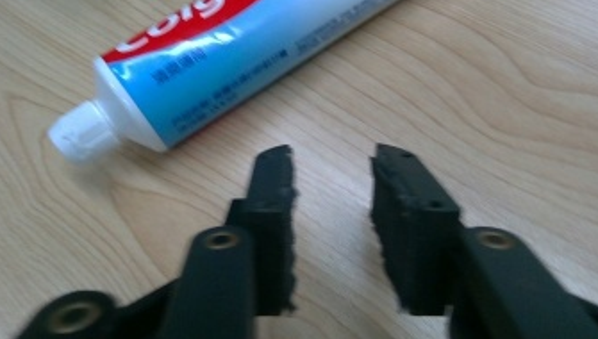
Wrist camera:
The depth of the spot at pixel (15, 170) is 15.2cm.
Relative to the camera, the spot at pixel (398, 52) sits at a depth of 15.4cm.
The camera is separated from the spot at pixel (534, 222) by 12.3cm.
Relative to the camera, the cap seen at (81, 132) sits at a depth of 12.4cm.
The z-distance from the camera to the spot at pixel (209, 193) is 13.9cm.
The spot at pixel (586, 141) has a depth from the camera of 13.1cm.
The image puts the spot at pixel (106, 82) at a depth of 11.9cm.
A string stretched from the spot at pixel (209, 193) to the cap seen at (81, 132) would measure 4.6cm.
